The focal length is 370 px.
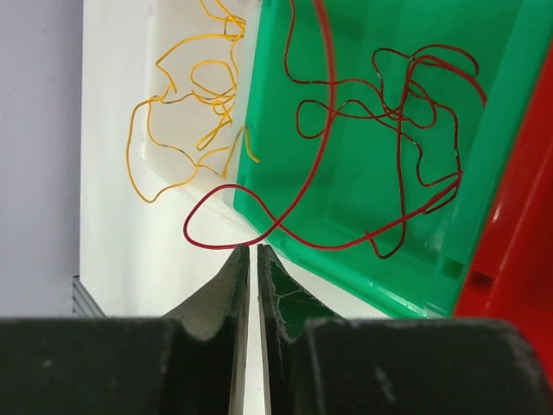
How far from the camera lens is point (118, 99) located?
0.48m

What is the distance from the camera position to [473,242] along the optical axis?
0.409ft

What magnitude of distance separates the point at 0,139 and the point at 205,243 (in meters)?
0.42

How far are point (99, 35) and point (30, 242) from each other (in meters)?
0.38

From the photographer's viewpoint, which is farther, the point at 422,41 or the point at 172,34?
the point at 172,34

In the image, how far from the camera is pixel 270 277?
10.4 cm

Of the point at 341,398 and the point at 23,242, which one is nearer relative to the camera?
the point at 341,398

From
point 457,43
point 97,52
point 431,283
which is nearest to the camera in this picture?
point 431,283

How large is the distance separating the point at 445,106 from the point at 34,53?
1.974ft

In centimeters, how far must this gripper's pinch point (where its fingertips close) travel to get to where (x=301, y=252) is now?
7.8

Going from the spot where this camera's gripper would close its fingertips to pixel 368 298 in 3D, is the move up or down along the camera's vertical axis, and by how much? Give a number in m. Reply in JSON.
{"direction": "down", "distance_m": 0.031}

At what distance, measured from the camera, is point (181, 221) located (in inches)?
15.70

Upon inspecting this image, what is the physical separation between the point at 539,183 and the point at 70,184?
0.70 m

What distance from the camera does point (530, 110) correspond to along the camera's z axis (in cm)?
11.0

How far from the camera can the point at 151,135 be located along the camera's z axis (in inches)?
10.77

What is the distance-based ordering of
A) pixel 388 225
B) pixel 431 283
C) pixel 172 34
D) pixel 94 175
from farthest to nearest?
pixel 94 175, pixel 172 34, pixel 388 225, pixel 431 283

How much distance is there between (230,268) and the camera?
0.11m

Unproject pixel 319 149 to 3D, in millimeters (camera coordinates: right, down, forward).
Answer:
(25, -35, 225)

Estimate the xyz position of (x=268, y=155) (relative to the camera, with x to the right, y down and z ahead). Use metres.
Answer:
(-0.005, -0.028, 0.199)

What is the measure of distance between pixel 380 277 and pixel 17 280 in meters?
0.69

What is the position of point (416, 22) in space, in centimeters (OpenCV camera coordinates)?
(7.5, -9.9, 20.3)

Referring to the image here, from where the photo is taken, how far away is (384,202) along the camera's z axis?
0.746 feet

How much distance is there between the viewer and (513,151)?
0.375 ft

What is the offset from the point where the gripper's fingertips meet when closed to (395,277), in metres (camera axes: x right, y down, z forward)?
(0.071, 0.018, 0.046)

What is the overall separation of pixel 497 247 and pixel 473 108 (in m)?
0.10

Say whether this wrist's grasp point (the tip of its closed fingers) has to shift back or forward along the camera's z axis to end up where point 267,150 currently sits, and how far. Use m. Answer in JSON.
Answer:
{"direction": "forward", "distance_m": 0.049}

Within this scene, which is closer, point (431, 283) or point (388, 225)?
point (431, 283)
